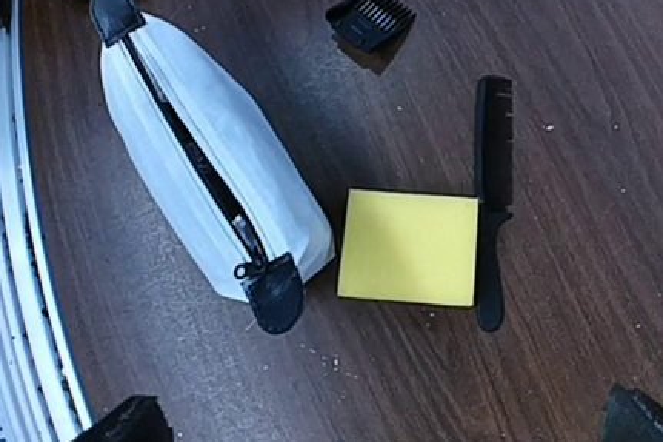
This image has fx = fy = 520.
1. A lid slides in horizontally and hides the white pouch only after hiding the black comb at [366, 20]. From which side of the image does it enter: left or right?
Right.
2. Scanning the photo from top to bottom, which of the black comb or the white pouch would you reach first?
The black comb.
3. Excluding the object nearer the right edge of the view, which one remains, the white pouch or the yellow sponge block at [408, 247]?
The white pouch.
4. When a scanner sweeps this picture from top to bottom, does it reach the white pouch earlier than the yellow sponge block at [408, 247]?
Yes.
